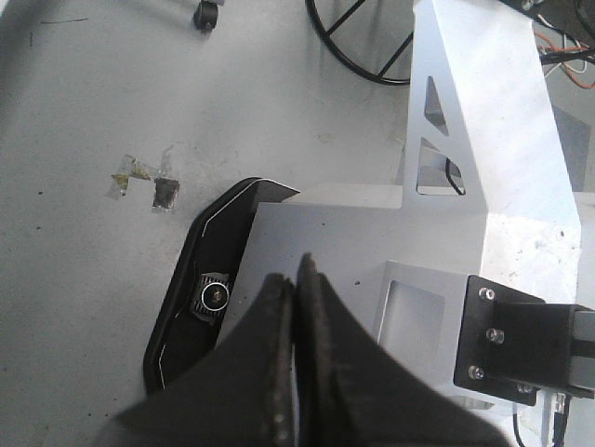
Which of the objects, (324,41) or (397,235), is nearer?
(397,235)

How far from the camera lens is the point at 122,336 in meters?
0.89

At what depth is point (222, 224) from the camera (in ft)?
2.92

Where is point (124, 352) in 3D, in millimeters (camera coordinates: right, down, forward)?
(-338, 290, 890)

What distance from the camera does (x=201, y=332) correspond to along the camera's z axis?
0.85 meters

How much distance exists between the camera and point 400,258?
516mm

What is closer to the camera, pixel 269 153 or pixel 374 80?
pixel 269 153

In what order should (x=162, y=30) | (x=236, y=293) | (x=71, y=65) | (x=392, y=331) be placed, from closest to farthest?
(x=392, y=331), (x=236, y=293), (x=71, y=65), (x=162, y=30)

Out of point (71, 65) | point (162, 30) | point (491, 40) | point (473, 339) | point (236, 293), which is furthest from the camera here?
point (162, 30)

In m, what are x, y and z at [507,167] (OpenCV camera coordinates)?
(0.195, -0.033, 0.429)

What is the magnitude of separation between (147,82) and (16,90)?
0.814 ft

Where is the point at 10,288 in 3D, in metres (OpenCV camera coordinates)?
(-0.527, 0.156, 0.843)

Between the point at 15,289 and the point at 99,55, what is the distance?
19.55 inches

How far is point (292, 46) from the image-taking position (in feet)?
3.79

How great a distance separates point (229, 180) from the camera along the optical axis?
3.373 ft

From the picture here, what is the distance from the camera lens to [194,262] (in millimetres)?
863

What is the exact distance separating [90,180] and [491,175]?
2.551 feet

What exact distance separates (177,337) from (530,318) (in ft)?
2.28

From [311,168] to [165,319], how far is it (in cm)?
48.4

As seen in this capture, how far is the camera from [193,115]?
1.03 metres

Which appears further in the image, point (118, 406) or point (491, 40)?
point (118, 406)

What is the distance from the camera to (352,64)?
1.20m

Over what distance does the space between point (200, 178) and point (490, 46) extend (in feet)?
2.40
